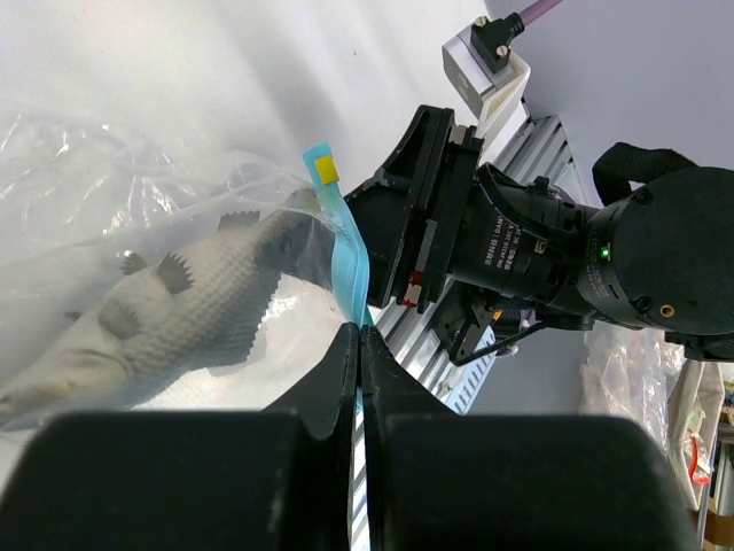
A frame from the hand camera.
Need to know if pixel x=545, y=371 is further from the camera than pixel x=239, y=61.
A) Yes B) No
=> A
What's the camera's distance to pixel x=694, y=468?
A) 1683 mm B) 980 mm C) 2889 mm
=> B
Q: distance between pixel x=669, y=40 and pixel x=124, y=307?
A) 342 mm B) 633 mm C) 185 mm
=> B
